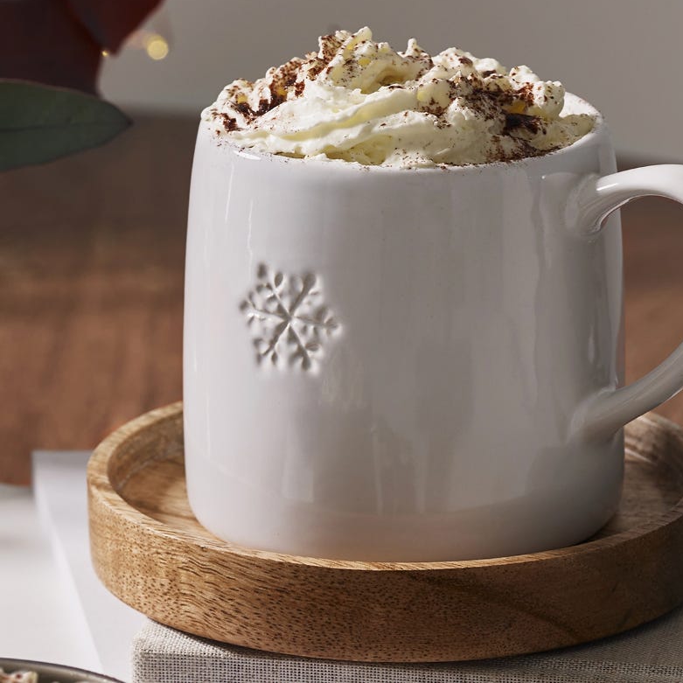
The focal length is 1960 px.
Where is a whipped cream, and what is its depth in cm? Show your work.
Position in the image: (395, 108)
Endpoints: (209, 106), (592, 116)
Apparent span = sqrt((592 - 209)^2 + (116 - 106)^2) = 383 px
True span ≈ 8.3 cm
Depth = focal length * true span / apparent span = 1960 * 8.3 / 383 = 42.5 cm
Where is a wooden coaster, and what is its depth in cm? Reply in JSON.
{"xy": [399, 591], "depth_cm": 41.4}
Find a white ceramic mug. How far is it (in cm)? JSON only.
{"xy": [424, 349], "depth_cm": 41.6}
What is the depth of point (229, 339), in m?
0.432
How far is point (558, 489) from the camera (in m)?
0.440
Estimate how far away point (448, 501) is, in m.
0.428
